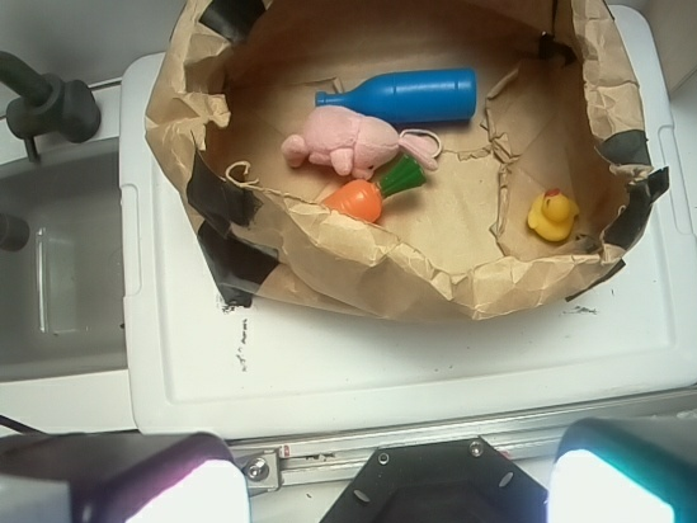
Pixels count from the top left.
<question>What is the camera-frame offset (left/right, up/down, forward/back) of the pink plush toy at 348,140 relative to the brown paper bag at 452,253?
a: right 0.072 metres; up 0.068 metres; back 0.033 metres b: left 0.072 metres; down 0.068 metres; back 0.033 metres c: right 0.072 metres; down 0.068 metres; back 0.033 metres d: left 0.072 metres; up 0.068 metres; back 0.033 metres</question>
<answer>d</answer>
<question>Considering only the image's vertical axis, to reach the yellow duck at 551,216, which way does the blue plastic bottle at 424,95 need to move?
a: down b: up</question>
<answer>a</answer>
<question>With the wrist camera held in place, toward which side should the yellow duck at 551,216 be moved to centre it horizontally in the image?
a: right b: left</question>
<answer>b</answer>
